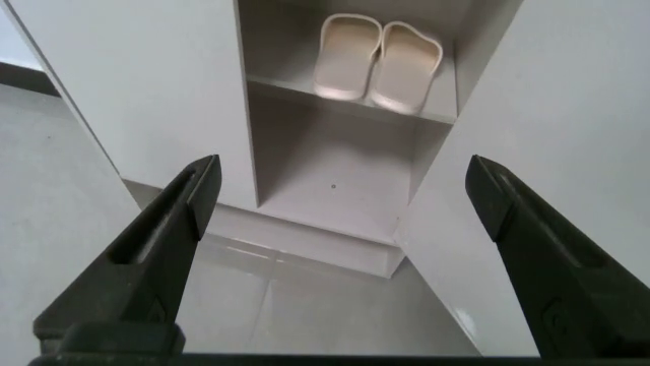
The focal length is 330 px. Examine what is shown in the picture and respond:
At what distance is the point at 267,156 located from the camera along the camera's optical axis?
0.629 metres

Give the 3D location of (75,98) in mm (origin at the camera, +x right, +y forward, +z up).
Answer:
(-329, 442, 114)

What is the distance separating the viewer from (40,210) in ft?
2.311

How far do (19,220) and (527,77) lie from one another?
919 millimetres

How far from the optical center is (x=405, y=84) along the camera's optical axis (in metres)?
0.420

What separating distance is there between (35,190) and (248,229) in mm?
493

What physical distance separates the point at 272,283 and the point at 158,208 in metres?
0.587

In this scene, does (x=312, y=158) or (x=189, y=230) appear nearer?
(x=189, y=230)

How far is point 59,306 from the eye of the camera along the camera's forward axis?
0.224ft

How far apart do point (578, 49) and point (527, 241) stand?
0.707ft

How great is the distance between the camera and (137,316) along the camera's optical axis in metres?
0.072

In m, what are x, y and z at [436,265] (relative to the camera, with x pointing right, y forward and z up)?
(0.164, 0.470, -0.118)

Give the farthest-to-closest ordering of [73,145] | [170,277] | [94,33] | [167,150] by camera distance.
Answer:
1. [73,145]
2. [167,150]
3. [94,33]
4. [170,277]

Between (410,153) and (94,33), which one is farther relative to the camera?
(410,153)

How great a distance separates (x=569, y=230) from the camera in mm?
87

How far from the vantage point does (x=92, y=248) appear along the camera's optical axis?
665 mm

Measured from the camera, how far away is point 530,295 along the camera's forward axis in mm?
91

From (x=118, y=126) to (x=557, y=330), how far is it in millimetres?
537

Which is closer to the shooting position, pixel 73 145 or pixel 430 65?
pixel 430 65

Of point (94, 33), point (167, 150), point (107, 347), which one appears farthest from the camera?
point (167, 150)

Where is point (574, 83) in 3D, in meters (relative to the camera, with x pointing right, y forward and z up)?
(0.187, 0.241, 0.073)

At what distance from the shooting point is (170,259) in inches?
3.52
